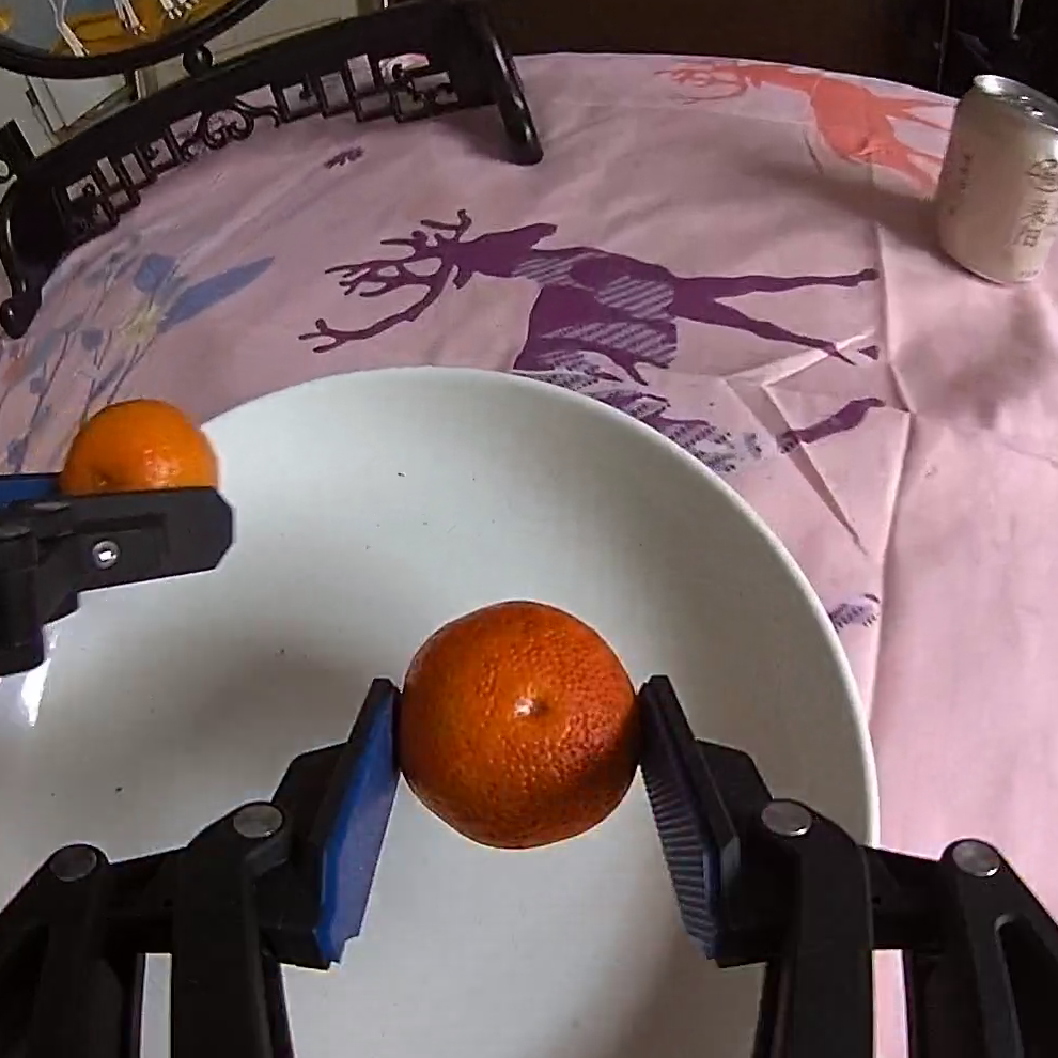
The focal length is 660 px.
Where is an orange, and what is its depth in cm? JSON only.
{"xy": [519, 701], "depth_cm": 10.5}
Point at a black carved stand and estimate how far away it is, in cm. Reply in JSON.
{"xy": [430, 55], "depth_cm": 33.0}
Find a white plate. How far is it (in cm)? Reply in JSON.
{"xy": [525, 1044], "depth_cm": 12.3}
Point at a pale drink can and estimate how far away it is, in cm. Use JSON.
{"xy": [1012, 161], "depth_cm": 18.4}
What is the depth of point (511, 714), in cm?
10.4
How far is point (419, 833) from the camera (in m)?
0.154
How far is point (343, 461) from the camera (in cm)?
20.3
